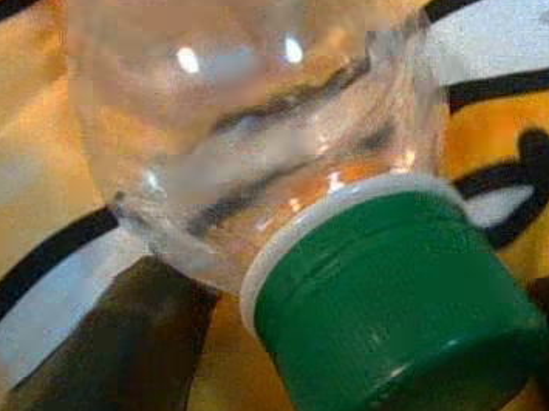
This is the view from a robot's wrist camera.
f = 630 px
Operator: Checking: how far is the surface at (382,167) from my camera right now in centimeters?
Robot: around 8.0 cm
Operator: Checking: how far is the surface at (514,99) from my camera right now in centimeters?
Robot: around 10.5 cm
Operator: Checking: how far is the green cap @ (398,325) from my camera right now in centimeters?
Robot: around 6.4 cm
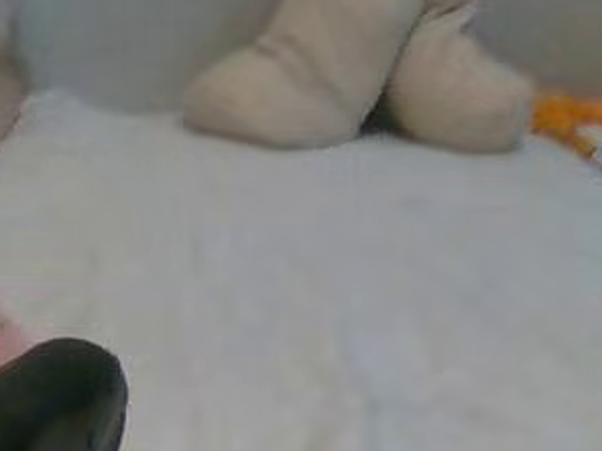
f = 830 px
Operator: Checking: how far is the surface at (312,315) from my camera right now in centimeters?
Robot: around 62.8 cm
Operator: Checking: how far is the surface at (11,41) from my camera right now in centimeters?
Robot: around 122.1 cm
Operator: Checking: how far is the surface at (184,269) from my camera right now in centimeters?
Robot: around 69.5 cm
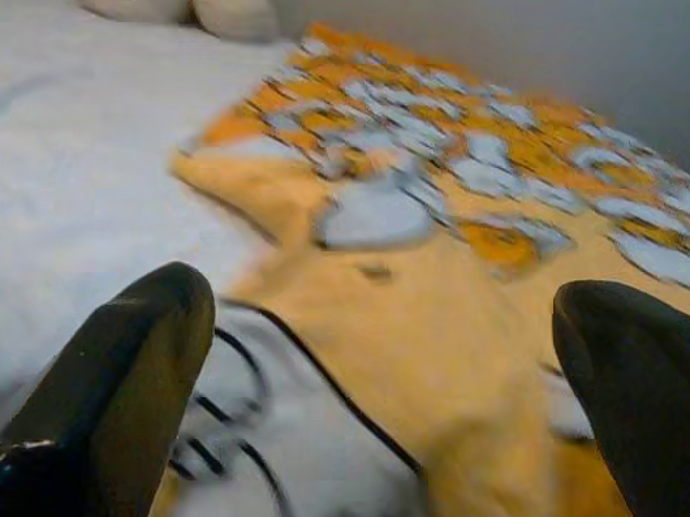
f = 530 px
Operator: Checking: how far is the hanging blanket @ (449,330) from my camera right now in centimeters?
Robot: around 38.0 cm
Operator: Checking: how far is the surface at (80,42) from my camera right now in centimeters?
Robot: around 99.5 cm
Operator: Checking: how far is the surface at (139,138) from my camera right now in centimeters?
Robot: around 65.7 cm
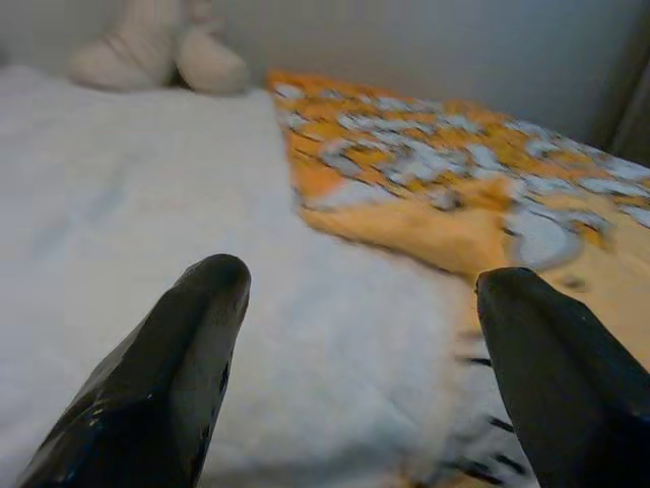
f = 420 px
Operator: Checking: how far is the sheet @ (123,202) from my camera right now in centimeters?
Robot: around 55.7 cm
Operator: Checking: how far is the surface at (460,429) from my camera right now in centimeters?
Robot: around 34.9 cm
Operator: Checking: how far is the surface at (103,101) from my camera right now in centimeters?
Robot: around 99.9 cm
